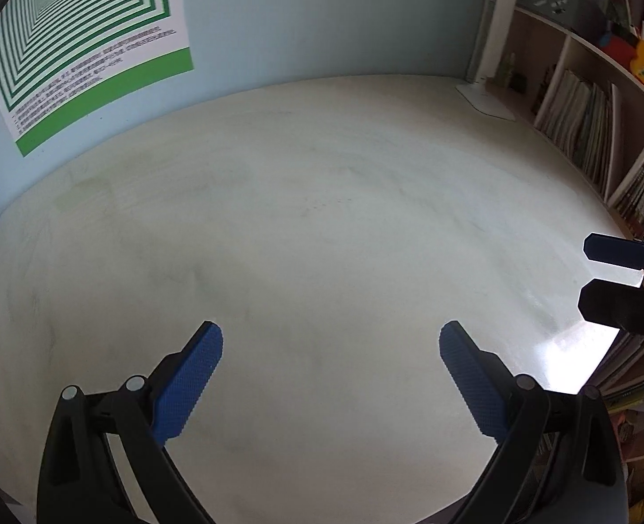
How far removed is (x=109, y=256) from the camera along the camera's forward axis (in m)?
0.273

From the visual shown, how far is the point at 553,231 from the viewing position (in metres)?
0.286

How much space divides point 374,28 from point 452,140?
0.320 meters

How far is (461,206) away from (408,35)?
0.472 m

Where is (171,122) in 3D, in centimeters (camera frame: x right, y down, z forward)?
(-30.3, -27.5, 43.3)

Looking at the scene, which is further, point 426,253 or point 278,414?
point 426,253

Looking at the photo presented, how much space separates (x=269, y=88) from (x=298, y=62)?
0.265 ft

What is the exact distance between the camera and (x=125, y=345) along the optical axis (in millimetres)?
219

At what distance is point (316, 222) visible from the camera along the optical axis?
292mm

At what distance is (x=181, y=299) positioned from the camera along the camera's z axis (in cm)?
24.7

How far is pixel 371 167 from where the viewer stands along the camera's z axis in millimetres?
338

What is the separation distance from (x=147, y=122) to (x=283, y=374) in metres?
0.541

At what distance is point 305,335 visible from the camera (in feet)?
0.753

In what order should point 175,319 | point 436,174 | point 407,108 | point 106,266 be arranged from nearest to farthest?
1. point 175,319
2. point 106,266
3. point 436,174
4. point 407,108

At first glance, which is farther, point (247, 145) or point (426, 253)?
point (247, 145)

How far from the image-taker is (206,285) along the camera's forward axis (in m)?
0.255

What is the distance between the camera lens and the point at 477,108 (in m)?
0.453

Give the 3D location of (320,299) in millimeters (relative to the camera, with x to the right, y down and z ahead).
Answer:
(-2, 34, 247)

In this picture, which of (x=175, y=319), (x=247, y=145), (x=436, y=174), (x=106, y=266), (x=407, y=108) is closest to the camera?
(x=175, y=319)

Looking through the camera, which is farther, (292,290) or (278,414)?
(292,290)

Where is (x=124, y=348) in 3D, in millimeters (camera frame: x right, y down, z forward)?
(-203, 90, 217)

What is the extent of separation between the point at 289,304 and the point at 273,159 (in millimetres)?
209

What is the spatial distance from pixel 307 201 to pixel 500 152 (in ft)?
1.154
